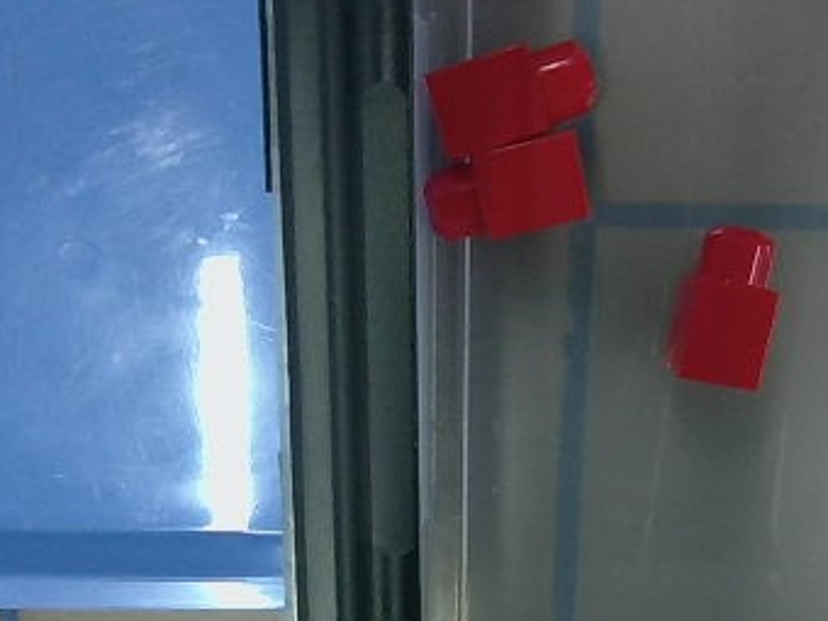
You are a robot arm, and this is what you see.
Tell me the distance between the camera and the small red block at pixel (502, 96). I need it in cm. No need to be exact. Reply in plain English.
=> The small red block at pixel (502, 96) sits about 40 cm away.
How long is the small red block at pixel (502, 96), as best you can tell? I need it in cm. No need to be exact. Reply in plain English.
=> 6 cm.
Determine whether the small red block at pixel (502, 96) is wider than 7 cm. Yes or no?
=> No.
